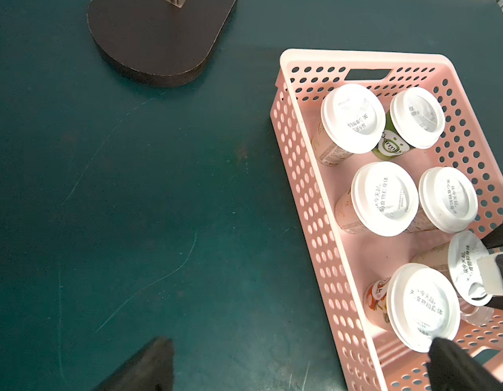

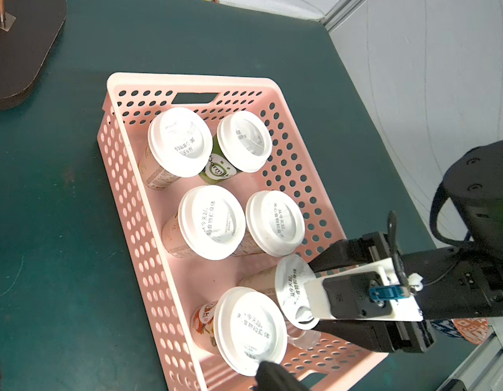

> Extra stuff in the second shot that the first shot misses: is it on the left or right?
right
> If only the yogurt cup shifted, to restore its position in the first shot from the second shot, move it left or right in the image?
right
